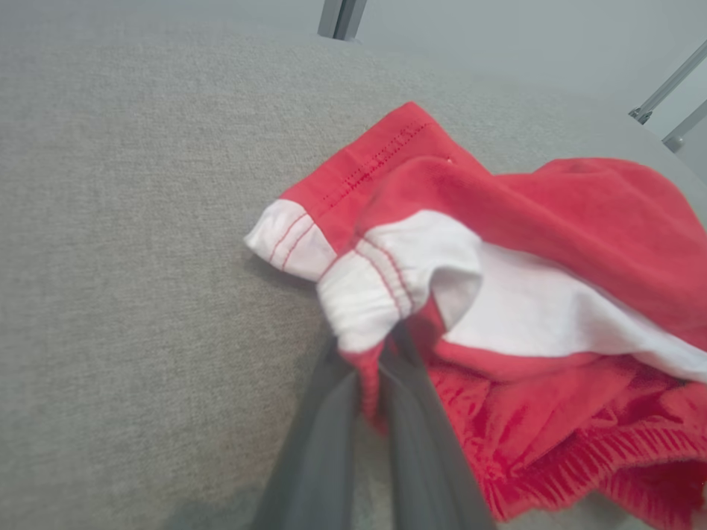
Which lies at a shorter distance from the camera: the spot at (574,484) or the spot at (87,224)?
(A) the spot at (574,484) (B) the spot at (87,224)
A
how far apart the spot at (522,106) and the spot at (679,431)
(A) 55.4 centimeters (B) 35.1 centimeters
B
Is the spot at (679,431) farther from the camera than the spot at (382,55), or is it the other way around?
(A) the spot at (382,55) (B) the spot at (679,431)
A
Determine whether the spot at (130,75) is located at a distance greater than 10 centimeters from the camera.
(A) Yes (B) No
A
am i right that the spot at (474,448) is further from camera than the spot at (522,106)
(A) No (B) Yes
A
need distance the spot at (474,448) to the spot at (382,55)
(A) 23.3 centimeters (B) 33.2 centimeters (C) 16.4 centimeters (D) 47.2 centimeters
B
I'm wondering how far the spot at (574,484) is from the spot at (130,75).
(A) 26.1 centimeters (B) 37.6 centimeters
A
